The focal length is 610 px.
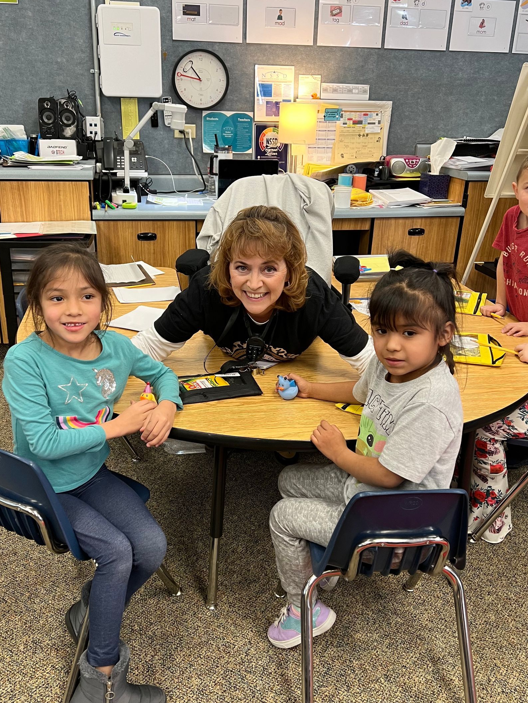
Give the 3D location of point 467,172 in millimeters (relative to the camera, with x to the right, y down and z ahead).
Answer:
(1087, -962, 3255)

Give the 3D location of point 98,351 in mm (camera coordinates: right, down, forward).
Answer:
(-384, -1, 1395)

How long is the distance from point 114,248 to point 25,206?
18.1 inches

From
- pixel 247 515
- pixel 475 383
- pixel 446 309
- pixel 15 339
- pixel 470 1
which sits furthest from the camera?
pixel 470 1

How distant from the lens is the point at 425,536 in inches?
46.7

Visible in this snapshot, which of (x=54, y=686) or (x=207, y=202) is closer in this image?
(x=54, y=686)

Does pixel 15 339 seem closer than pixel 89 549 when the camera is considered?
No

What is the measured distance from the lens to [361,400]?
1437 mm

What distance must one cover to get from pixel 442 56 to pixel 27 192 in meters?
2.49

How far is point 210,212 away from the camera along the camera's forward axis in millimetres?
2180

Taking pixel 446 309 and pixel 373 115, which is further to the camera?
pixel 373 115

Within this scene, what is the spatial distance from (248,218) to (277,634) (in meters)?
1.04

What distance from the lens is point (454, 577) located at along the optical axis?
1.32 m

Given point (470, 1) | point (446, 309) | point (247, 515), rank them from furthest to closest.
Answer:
1. point (470, 1)
2. point (247, 515)
3. point (446, 309)

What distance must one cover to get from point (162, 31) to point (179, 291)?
5.77 feet

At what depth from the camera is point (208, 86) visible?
131 inches

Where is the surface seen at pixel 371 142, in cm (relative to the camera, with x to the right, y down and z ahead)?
(64, -125, 361)

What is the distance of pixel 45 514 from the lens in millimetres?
1212

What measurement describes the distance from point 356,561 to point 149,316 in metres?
1.03

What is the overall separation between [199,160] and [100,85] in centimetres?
67

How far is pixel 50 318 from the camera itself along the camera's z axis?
1.29 metres

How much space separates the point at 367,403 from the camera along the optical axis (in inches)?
54.0

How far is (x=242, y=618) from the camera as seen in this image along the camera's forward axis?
1.61 m
